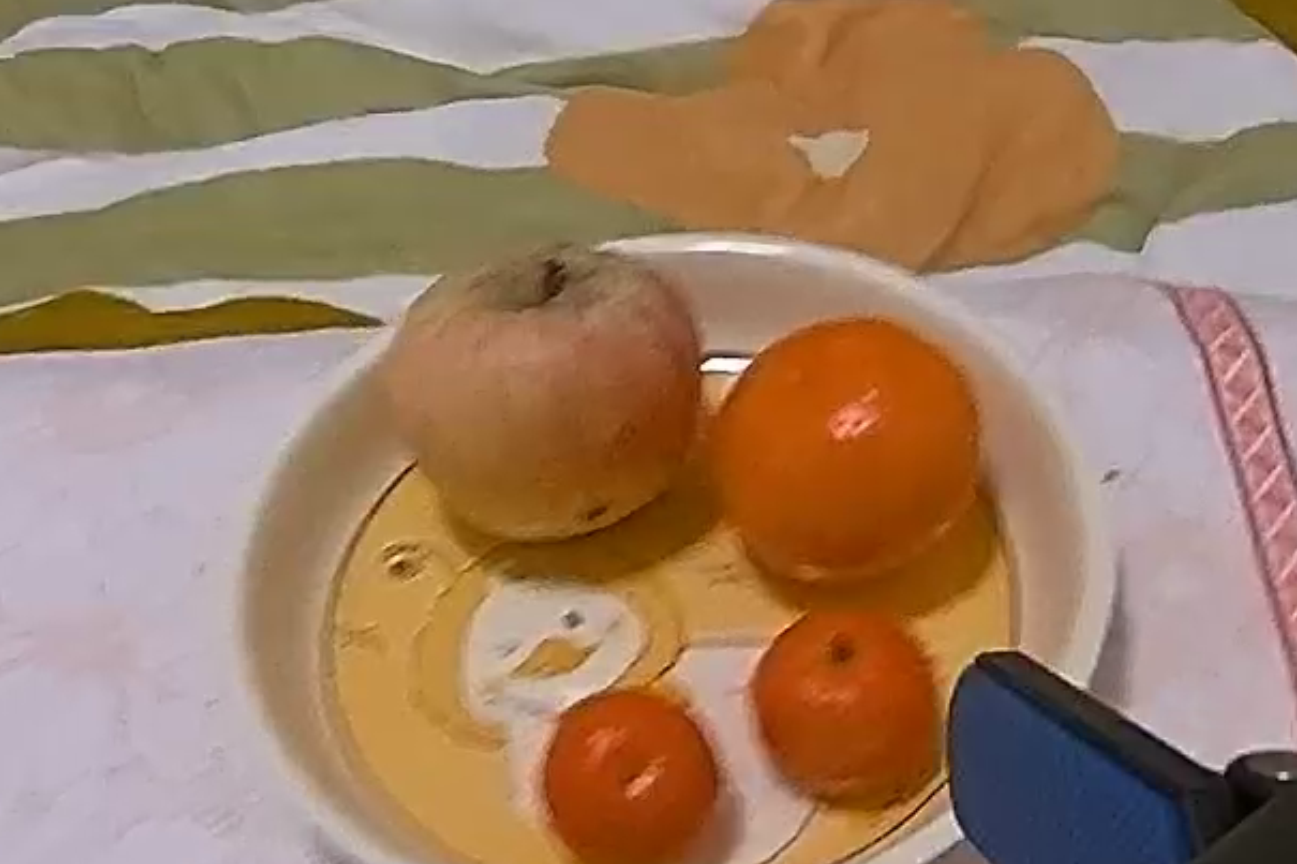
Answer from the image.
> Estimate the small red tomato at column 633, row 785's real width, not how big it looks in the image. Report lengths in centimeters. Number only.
3.5
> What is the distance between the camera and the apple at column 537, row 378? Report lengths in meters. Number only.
0.348
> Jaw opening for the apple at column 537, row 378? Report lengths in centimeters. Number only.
7.0
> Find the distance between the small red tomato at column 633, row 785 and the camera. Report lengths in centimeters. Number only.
29.9
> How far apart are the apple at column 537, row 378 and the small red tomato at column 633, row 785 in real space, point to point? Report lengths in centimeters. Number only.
9.3
